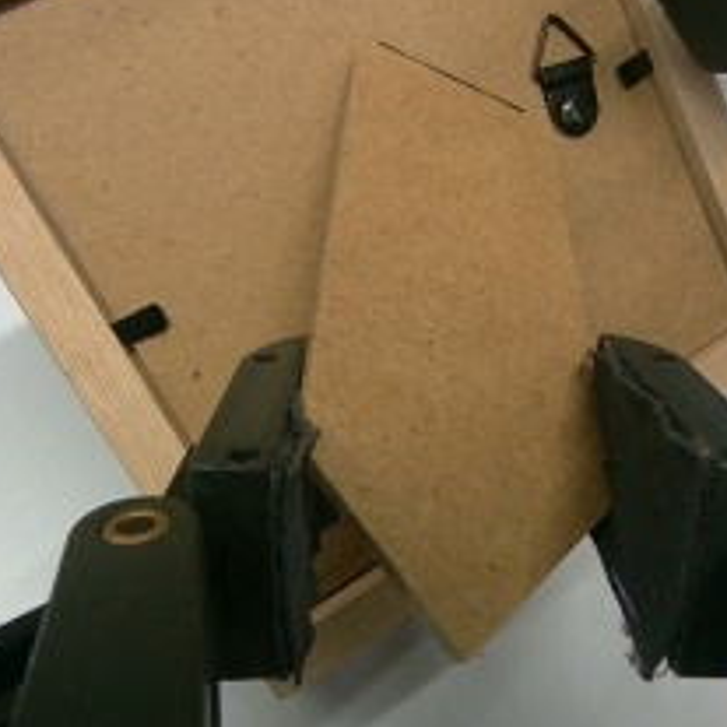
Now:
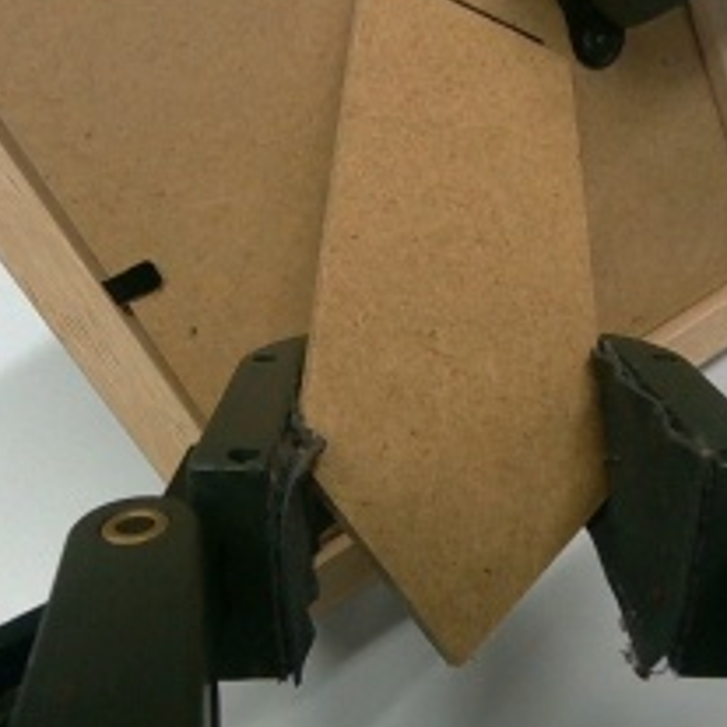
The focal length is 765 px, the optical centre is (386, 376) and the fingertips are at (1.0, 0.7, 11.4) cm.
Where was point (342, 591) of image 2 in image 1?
[335, 653]
